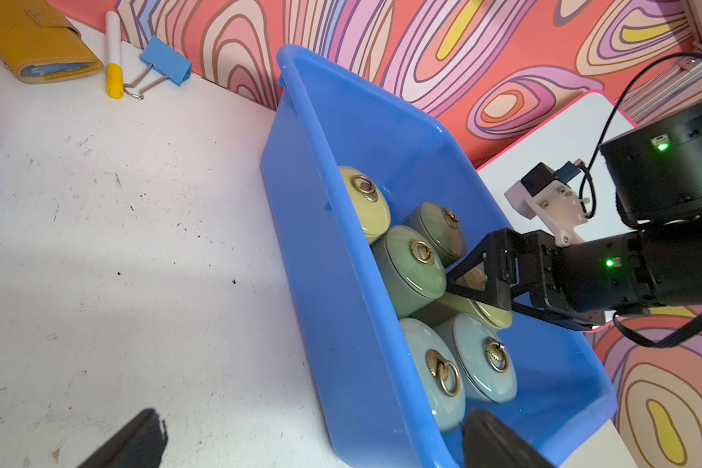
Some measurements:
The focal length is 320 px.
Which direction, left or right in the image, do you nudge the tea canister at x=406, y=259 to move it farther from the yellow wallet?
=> right
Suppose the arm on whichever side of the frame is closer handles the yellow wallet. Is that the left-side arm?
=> yes
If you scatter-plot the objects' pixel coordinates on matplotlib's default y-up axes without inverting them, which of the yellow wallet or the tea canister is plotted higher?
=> the tea canister
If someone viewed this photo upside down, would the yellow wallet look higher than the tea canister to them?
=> no
